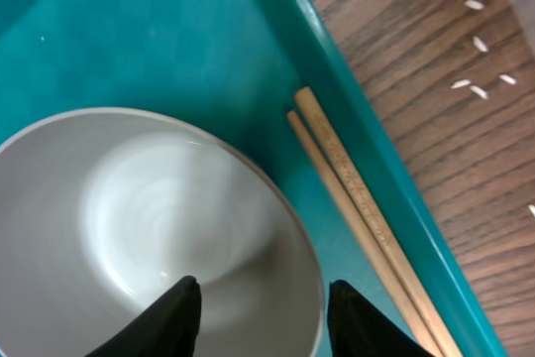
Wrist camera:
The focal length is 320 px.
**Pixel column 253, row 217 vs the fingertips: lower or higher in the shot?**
In the shot, pixel column 253, row 217 appears higher than the fingertips.

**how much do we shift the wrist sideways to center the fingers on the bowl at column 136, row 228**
It's 2.2 in left.

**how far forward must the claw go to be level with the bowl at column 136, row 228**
It's 1.8 in.

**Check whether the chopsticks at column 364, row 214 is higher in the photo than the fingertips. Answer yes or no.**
Yes.

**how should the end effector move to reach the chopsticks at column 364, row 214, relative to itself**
1.6 in right, 0.1 in up and 1.6 in forward.

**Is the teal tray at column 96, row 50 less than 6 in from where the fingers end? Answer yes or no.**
yes

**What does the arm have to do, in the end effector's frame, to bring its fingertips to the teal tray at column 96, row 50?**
Move 2.7 in left, 2.5 in up and 2.7 in forward.

